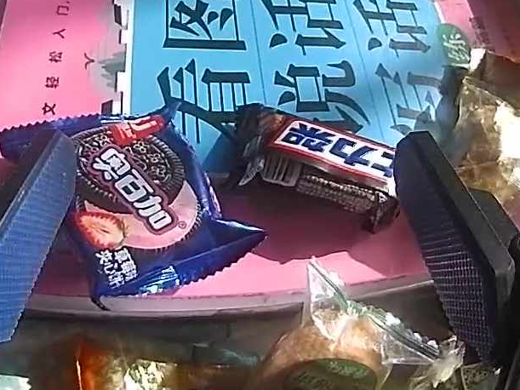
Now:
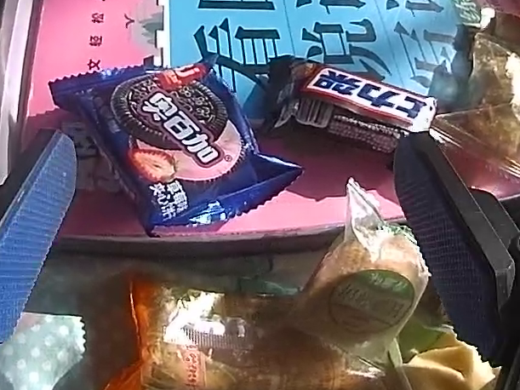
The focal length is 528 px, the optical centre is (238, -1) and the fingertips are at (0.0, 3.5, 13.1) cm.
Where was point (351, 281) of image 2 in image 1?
[307, 367]
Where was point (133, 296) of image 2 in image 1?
[79, 364]
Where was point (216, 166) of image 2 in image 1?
[169, 233]
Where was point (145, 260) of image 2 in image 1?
[94, 325]
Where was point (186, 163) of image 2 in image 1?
[137, 228]
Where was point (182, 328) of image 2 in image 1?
out of view
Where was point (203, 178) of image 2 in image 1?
[154, 246]
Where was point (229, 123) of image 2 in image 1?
[185, 184]
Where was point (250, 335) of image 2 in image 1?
out of view
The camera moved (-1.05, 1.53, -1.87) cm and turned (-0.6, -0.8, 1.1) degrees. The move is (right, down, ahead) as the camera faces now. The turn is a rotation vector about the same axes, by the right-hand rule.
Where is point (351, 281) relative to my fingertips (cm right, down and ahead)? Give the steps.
Same point in image 1: (307, 367)
Lens distortion: too large to triangulate
Depth ~ 13.5 cm
Right of the camera ~ 3.3 cm
Down from the camera ~ 8.2 cm
Offset = (right, down, depth) - fingertips = (3.3, 8.2, 13.5) - (0.0, 3.5, 13.1) = (3.3, 4.7, 0.4) cm
Between the fingers? no
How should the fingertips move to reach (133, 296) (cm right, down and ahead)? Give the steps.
Same point in image 1: (79, 364)
Lens distortion: too large to triangulate
Depth ~ 14.9 cm
Right of the camera ~ -3.4 cm
Down from the camera ~ 9.6 cm
Offset = (right, down, depth) - fingertips = (-3.4, 9.6, 14.9) - (0.0, 3.5, 13.1) = (-3.4, 6.1, 1.8) cm
Between the fingers? no
